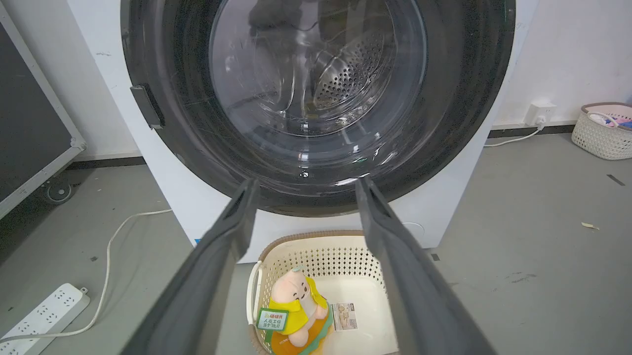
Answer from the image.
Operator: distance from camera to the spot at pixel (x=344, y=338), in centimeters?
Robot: ~49.2 cm
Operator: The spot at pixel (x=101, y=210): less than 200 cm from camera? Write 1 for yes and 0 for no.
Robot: 1
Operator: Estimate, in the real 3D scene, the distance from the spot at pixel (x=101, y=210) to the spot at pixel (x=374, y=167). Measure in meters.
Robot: ~1.008 m
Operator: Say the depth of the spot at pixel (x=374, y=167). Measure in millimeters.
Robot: ~407 mm
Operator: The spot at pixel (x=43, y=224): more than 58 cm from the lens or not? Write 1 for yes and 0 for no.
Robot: 1
